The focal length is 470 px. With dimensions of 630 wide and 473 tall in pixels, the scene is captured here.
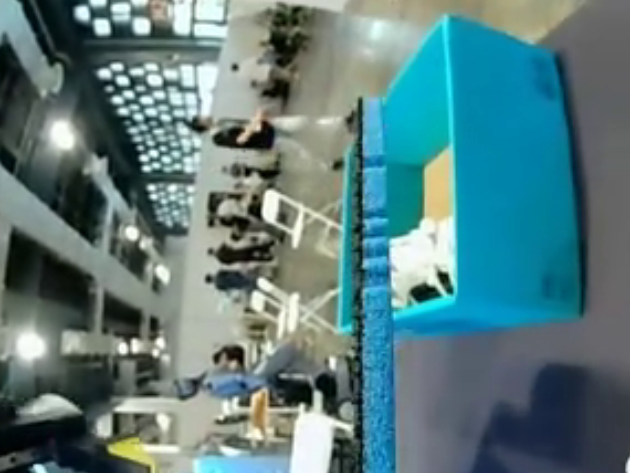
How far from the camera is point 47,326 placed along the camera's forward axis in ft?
20.420

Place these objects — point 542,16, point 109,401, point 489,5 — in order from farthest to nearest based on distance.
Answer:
1. point 109,401
2. point 489,5
3. point 542,16

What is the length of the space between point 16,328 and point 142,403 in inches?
88.18

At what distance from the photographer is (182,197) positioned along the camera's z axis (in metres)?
7.377

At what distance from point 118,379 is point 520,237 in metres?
7.378

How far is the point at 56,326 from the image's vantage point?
21.000ft

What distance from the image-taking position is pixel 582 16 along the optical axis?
0.412 m

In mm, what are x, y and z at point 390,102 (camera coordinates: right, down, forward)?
(94, -182, 603)

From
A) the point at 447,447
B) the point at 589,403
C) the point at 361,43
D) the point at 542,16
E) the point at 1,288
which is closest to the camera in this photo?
the point at 589,403

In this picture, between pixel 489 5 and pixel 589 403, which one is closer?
pixel 589 403

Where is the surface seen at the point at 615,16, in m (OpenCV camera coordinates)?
(0.278, -0.243, 0.359)

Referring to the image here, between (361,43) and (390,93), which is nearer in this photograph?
(390,93)

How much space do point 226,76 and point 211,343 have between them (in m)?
4.044

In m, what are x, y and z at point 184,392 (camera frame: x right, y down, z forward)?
(-1.070, 1.187, 3.469)

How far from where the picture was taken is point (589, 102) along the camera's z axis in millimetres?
397

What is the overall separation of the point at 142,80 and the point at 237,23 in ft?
5.727

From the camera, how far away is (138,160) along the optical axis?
746.1 cm

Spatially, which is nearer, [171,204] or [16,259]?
[16,259]

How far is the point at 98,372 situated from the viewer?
6.570m

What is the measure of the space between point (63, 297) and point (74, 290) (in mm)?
259

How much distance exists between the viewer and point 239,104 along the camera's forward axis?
703.9cm

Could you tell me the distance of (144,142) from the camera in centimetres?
740.0

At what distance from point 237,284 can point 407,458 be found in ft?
19.338
